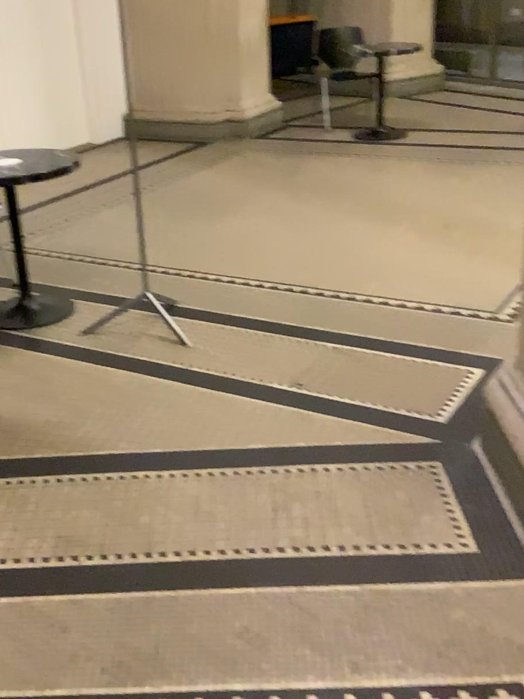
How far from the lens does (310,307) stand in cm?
419

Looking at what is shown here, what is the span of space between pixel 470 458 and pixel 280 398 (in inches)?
29.8

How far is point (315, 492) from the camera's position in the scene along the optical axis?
2802mm

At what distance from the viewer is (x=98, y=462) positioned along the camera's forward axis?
3.00 metres

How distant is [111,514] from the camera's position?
8.97 ft

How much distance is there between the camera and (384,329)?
12.9 feet

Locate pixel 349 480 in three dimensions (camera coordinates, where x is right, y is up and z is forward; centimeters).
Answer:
(26, -40, 286)

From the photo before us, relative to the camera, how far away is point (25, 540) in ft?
8.60

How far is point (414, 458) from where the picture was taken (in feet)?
9.64

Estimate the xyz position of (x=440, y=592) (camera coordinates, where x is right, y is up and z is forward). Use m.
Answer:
(0.44, -0.60, 2.37)

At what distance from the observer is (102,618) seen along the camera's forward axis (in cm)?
229

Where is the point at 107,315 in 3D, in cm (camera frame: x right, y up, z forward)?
(-71, 15, 417)

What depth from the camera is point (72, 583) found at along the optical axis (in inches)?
95.6

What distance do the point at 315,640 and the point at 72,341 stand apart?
207 cm
